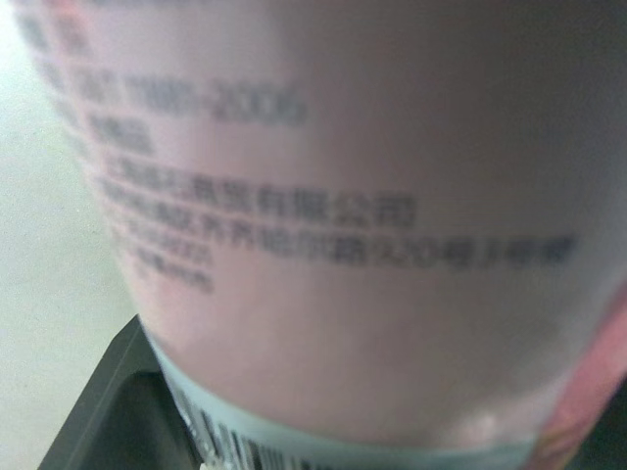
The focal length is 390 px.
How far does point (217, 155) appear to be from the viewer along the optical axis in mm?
54

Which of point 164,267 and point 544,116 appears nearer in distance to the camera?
point 544,116

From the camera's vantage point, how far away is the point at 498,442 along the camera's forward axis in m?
0.060

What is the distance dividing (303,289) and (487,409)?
0.044 meters

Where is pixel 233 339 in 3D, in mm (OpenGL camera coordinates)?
(-14, -19, -70)

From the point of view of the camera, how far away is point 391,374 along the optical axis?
3.20 inches

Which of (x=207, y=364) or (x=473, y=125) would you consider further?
(x=207, y=364)

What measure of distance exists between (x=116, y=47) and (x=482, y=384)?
7.6cm

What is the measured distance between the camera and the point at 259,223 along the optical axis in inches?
2.46

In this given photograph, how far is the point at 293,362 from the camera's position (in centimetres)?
7.4

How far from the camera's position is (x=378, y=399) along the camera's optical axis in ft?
0.231

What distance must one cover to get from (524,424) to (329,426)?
0.033 meters

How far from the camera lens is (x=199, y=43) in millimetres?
46

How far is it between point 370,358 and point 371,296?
0.049 ft

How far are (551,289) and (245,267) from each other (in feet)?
0.191

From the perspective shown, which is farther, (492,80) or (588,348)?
(588,348)

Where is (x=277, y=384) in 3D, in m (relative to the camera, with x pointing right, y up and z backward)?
(-0.007, -0.028, -0.071)

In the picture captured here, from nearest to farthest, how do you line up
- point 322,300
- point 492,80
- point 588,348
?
point 492,80 < point 588,348 < point 322,300

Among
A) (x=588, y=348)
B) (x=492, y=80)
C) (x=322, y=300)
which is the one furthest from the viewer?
(x=322, y=300)

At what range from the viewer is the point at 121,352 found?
0.069 metres

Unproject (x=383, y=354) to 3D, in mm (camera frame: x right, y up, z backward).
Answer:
(16, -28, -90)

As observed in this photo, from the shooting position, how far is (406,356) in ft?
0.286

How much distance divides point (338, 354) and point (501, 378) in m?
0.038
